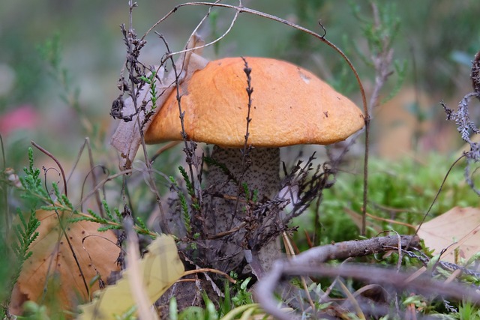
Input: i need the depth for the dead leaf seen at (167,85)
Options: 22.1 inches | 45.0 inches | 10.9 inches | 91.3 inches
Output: 10.9 inches
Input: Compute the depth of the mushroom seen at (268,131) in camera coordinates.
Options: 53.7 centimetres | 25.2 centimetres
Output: 25.2 centimetres
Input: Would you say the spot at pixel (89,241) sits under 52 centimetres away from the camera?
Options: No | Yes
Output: Yes
